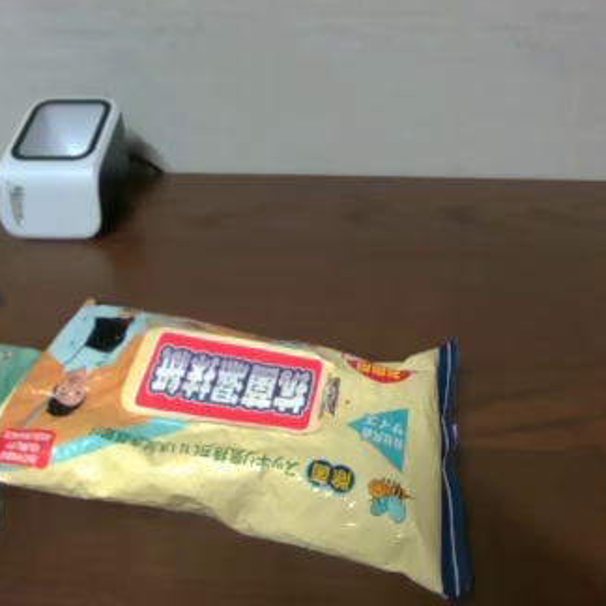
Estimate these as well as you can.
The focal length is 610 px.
How far ahead of the fingertips is the yellow pack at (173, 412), measured along the gripper's pointing direction? Round it.

0.15 metres

In order to align with the yellow pack, should the arm translate left or right?

left

